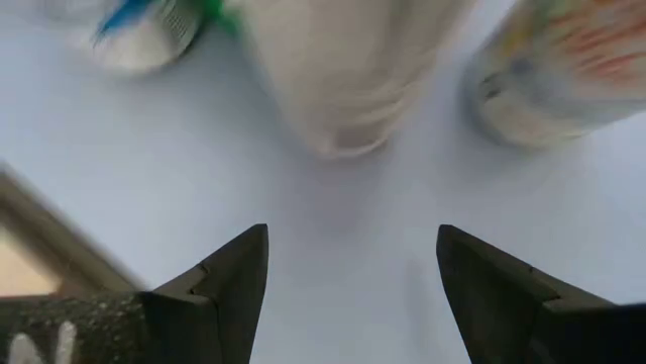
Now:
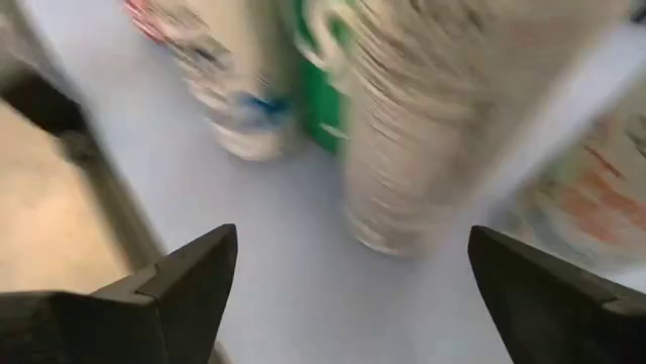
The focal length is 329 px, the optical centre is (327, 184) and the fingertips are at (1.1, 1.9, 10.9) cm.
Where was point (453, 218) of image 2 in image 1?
[419, 91]
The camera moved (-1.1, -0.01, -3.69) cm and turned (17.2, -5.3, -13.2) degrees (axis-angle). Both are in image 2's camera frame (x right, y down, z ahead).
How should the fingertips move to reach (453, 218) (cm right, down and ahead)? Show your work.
Same point in image 1: (419, 91)
Lens distortion: small
With the camera's turn undone = (419, 91) rotated by (-17.2, 5.3, 13.2) degrees = (457, 217)
Disparity in x = 457 − 453 = 4 px, too small to triangulate
Depth by eye ≈ 18.9 cm
Right of the camera = (x − centre x) × depth ÷ focal length = (453 − 327) × 18.9 ÷ 329 = 7.2 cm
Down from the camera = (y − centre y) × depth ÷ focal length = (218 − 184) × 18.9 ÷ 329 = 2.0 cm
From the fingertips = (right, down, depth) − fingertips = (7.2, 2.0, 18.9) − (1.1, 1.9, 10.9) = (6.1, 0.1, 8.0) cm
Is that point where the fingertips would close? no
